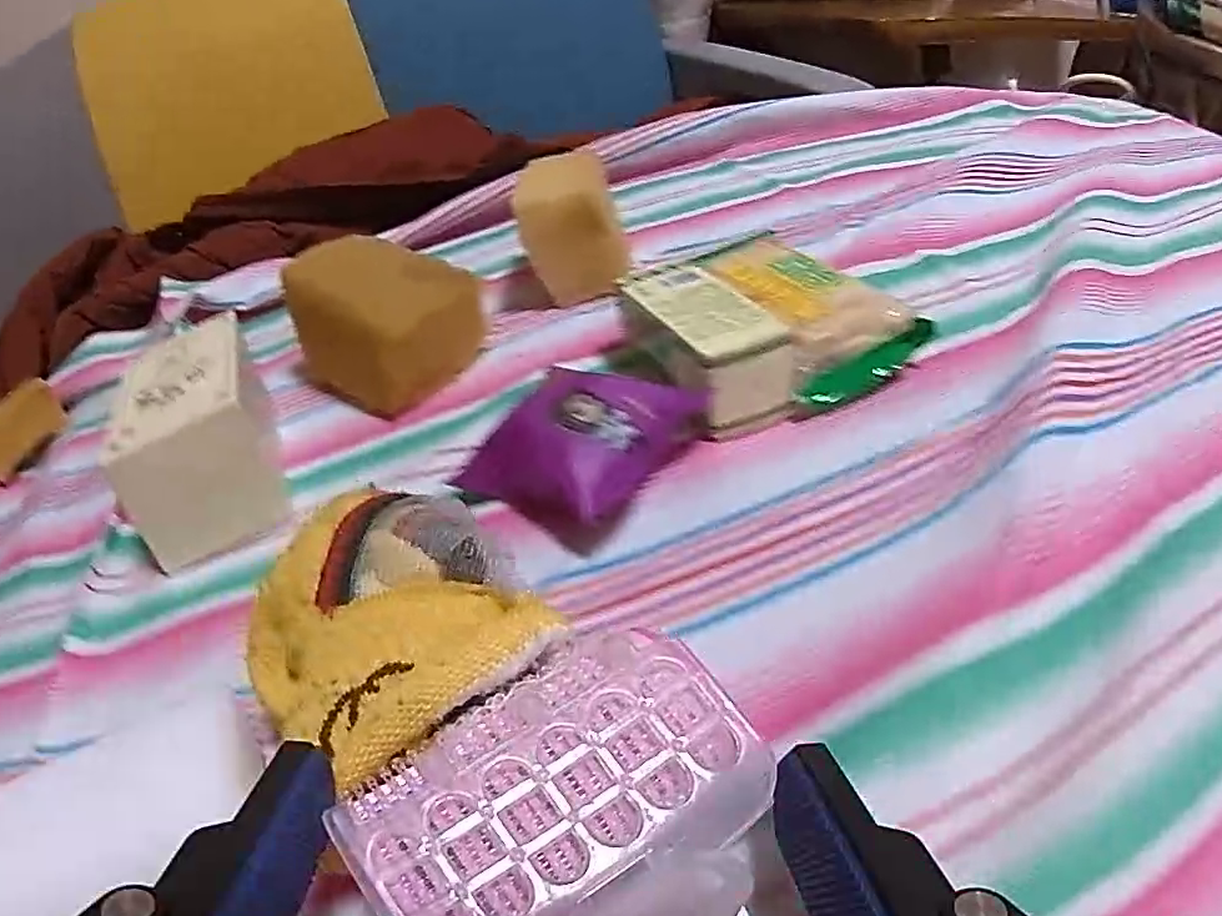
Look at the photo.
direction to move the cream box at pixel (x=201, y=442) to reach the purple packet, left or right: right
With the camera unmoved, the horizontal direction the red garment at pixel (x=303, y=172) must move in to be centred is right.
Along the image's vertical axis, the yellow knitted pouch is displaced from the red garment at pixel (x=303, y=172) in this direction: down.
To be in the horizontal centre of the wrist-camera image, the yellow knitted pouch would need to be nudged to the right.
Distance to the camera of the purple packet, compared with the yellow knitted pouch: farther.
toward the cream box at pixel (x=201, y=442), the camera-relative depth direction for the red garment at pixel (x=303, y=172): closer
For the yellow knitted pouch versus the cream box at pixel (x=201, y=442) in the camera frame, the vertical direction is down.
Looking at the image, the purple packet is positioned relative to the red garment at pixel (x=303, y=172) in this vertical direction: down.
